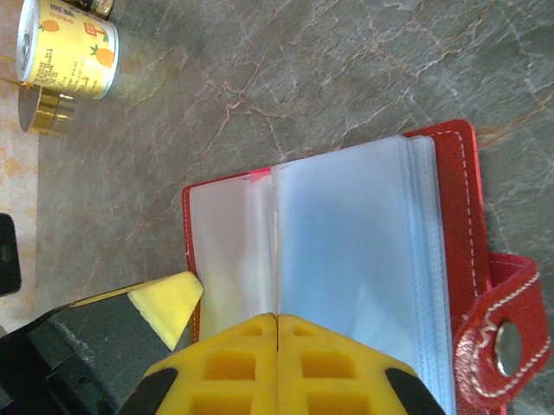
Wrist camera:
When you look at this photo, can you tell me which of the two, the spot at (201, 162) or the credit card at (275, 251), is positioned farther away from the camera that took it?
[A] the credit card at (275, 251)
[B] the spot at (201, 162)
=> B
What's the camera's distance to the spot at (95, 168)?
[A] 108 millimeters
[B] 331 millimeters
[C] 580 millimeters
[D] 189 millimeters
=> B
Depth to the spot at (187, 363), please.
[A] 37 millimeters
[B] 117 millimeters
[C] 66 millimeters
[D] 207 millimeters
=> C
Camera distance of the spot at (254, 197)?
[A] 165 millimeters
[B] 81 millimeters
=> A
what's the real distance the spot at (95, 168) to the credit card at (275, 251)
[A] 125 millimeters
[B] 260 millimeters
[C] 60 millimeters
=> B
